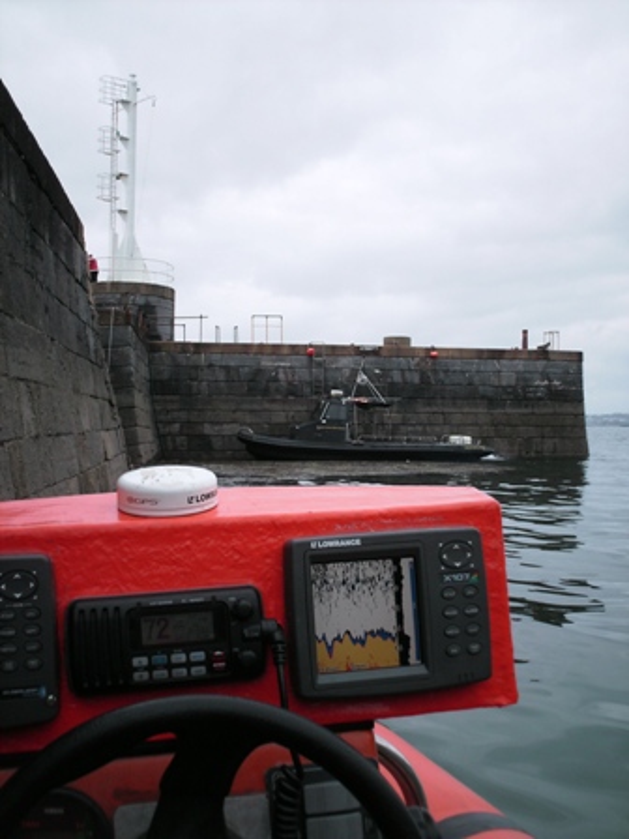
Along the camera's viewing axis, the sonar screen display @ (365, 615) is 103.7cm out.
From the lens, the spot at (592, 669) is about 143.6cm away.
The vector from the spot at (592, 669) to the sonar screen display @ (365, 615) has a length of 51.0cm.
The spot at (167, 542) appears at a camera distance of 102.9cm.
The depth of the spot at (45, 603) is 101.5cm.
